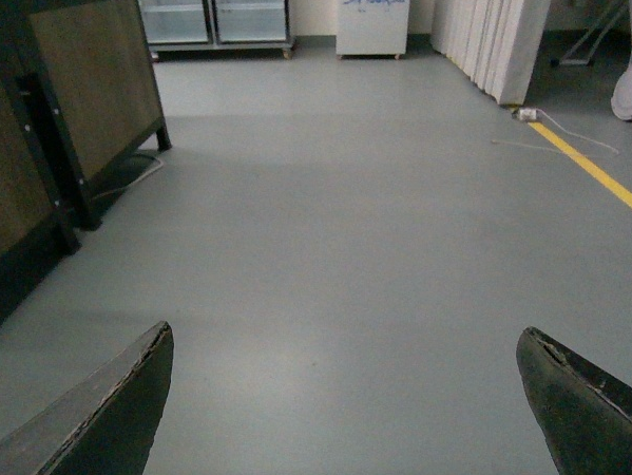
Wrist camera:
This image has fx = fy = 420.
distance camera point column 85, row 233
(Unit: centimeters) Format: JSON
Answer: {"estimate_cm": 120.2}
When you look at this photo, can you tell me which of the two, point column 96, row 382 or point column 45, row 78, is positioned farther away from the camera that took it? Format: JSON
Answer: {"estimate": "point column 45, row 78"}
the depth at point column 78, row 395 (centimeters)? Format: JSON
Answer: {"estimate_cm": 7.2}
Could you estimate how far point column 555, row 403 is from the camera (centimeters)? Format: JSON
Answer: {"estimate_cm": 8.5}
Given 6.2 cm, is point column 561, row 415 nearer the camera than that? Format: JSON
Answer: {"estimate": false}
From this vantage point, how far off is point column 141, row 390 (centimeters)? Format: JSON
Answer: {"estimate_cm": 8.1}
